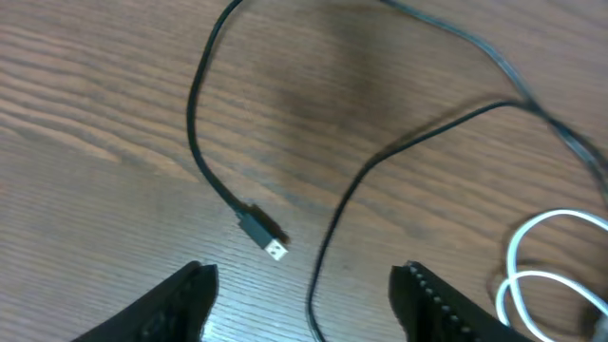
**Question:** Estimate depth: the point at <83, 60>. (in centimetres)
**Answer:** around 23.6 cm

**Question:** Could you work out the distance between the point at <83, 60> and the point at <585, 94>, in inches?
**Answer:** around 15.9 in

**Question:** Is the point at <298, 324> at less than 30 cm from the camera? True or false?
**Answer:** true

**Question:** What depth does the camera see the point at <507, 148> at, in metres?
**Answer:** around 0.244 m

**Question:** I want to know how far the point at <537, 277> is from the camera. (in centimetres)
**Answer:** around 23.5 cm

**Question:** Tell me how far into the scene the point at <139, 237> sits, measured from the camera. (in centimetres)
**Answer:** around 22.5 cm

